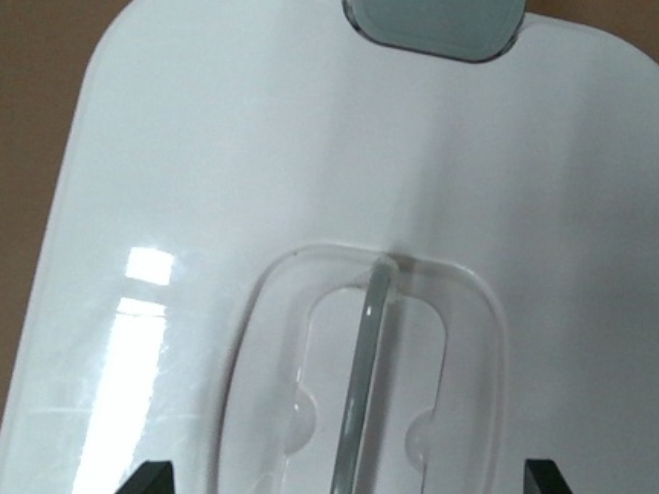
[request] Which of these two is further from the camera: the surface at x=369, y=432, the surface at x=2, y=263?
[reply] Between the surface at x=369, y=432 and the surface at x=2, y=263, the object deeper in the scene is the surface at x=2, y=263.
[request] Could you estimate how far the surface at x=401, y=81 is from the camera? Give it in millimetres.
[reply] The surface at x=401, y=81 appears at a camera distance of 255 mm.
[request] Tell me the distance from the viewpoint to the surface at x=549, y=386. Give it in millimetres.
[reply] From the look of it, the surface at x=549, y=386 is 237 mm from the camera.
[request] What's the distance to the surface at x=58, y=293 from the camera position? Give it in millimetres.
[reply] The surface at x=58, y=293 has a depth from the camera of 248 mm.
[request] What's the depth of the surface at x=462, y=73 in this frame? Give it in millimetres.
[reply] The camera is separated from the surface at x=462, y=73 by 254 mm.
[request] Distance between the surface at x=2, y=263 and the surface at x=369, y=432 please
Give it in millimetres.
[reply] Measured point to point, the surface at x=2, y=263 and the surface at x=369, y=432 are 248 mm apart.
